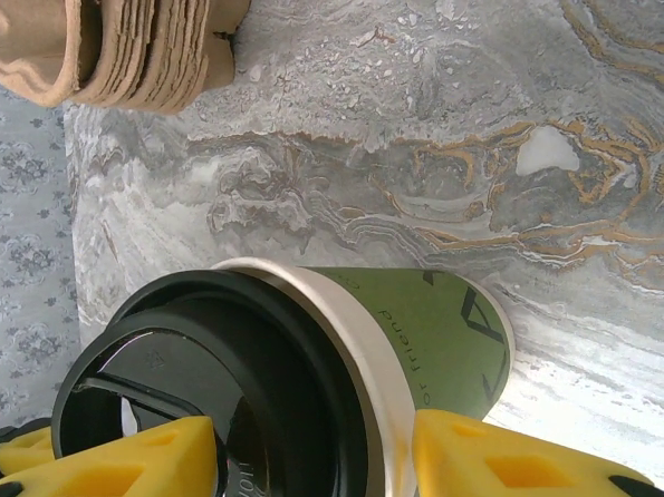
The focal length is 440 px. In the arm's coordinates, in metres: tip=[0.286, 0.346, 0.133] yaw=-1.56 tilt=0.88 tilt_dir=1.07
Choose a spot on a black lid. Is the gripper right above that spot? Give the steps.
Black lid: at (213, 344)
Where the gripper would land: (313, 432)
Error right in the picture ≈ -0.015 m
Error up in the picture ≈ 0.019 m
Picture right, in the arm's axes = (cos(yaw), sin(yaw)) = (cos(-1.56), sin(-1.56)) = (0.011, -1.000)
Picture up, in the arm's axes = (-sin(yaw), cos(yaw)) = (1.000, 0.011)
Move = error right * picture right + error up * picture up = -0.015 * (0.011, -1.000) + 0.019 * (1.000, 0.011) = (0.019, 0.015) m
Target = tip + move = (0.286, 0.346) + (0.019, 0.015) = (0.305, 0.361) m
Distance to move = sqrt(0.019^2 + 0.015^2) = 0.024 m
Lined up (within 0.02 m)? 0.024 >= 0.02, so no
